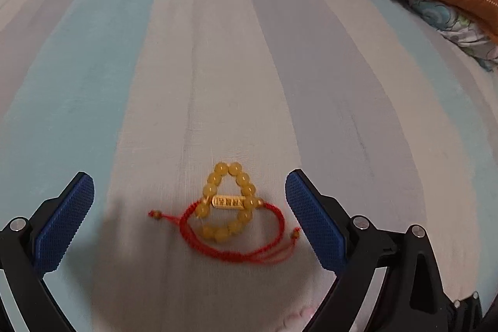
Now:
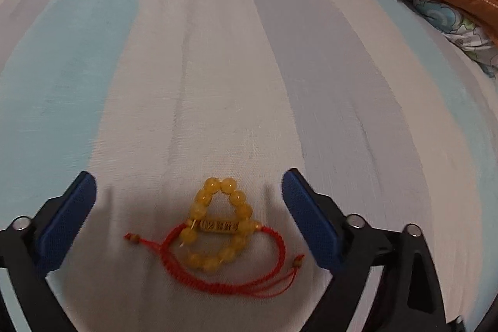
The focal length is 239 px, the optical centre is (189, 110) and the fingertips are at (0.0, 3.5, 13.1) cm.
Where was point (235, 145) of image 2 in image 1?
[239, 135]
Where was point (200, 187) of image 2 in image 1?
[211, 170]
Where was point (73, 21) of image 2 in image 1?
[91, 30]
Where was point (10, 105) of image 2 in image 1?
[36, 105]
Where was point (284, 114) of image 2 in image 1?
[281, 110]
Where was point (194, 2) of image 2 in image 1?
[200, 12]
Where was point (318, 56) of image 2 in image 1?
[313, 59]
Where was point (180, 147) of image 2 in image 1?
[193, 137]
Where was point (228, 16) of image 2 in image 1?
[231, 24]
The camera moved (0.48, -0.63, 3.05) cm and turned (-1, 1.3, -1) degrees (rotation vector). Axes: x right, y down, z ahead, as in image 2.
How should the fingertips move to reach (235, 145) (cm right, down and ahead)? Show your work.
Match in image 1: (239, 135)
Lens distortion: small
With the camera's turn undone = (239, 135) rotated by (1, -1.3, 1) degrees = (233, 132)
Disparity in y = 132 - 145 = -13 px
Pixels from centre = 132 - 110 = 22 px
Depth = (focal length * move down - pixels from centre * move ahead) / disparity = (239 * (-0.63) - 22 * 3.05) / (-13) = (-150.57 - 67.1) / (-13) = -217.67 / (-13) = 16.7 cm
Right of the camera = (x - centre x) * depth / focal length = (235 - 189) * 16.7 / 239 = 3.2 cm
Down from the camera = (y - centre y) * depth / focal length = (145 - 110) * 16.7 / 239 = 2.4 cm
Offset = (right, down, depth) - fingertips = (3.2, 2.4, 16.7) - (0.0, 3.5, 13.1) = (3.2, -1.1, 3.6) cm
If I closed now, would that point be between the fingertips? no
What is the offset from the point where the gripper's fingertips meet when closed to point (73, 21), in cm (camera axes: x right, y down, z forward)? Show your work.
Match in image 1: (91, 30)
Lens distortion: too large to triangulate
Depth ~ 24.5 cm
Right of the camera ~ -13.6 cm
Down from the camera ~ -10.4 cm
Offset = (right, down, depth) - fingertips = (-13.6, -10.4, 24.5) - (0.0, 3.5, 13.1) = (-13.6, -13.9, 11.4) cm
If I closed now, would that point be between the fingertips? no
